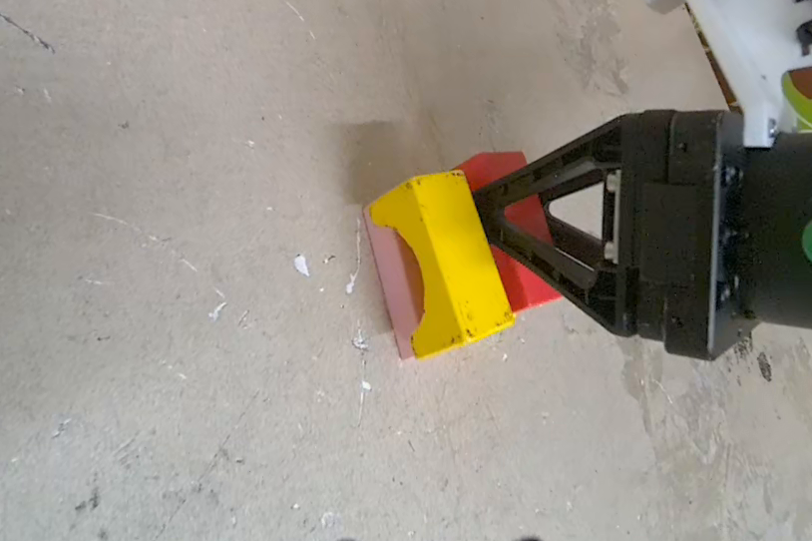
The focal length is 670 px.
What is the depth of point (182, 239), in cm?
22.1
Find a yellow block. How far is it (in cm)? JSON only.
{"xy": [424, 211], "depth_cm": 23.9}
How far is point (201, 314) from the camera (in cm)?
21.6
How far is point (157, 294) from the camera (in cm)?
21.0
